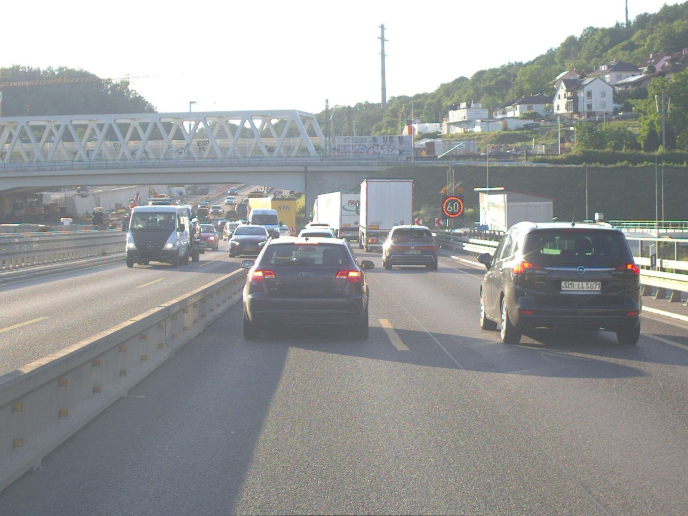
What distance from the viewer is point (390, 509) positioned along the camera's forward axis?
26.7 feet

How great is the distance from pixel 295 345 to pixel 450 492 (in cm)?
1060

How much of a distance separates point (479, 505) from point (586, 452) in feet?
6.91

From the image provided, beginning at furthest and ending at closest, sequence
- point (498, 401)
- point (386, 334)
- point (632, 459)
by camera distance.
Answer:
1. point (386, 334)
2. point (498, 401)
3. point (632, 459)

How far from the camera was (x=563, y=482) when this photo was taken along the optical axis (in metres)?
8.95

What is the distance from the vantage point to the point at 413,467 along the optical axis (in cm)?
950

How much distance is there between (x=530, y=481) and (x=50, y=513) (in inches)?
116

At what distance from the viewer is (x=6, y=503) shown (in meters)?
8.05

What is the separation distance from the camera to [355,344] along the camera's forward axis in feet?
64.0

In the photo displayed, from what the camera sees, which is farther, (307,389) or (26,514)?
(307,389)

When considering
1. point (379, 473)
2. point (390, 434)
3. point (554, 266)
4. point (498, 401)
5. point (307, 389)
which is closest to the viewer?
point (379, 473)

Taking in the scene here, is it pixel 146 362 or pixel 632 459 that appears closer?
pixel 632 459

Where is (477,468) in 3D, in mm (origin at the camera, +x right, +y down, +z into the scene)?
(853, 1332, 9379)

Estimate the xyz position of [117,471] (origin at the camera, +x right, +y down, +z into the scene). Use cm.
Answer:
(-143, 134, 929)

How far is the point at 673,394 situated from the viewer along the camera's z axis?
1383 cm

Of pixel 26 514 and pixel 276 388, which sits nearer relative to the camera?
pixel 26 514

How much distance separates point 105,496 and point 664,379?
327 inches

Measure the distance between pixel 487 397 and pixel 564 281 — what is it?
535cm

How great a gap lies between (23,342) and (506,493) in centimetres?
1192

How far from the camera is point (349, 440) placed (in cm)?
1063

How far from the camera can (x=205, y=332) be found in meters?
19.7

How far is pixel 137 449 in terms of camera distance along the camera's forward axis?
10110 millimetres

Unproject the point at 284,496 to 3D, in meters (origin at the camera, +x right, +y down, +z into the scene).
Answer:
(-0.34, 1.36, 8.47)
